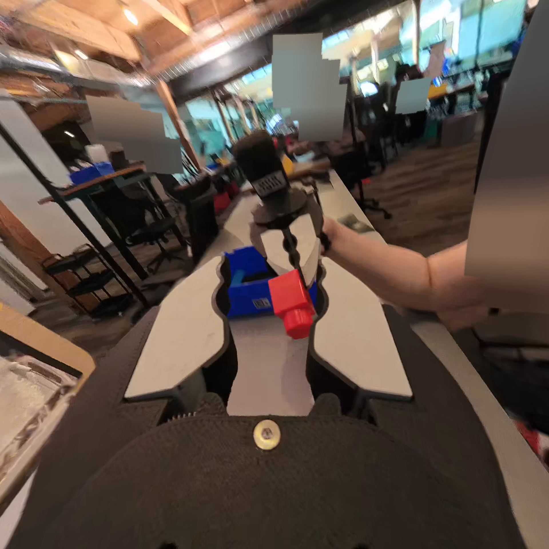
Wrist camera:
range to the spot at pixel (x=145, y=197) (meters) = 3.2
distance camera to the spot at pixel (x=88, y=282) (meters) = 2.3
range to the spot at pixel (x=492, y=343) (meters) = 0.5
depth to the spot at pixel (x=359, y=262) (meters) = 0.4
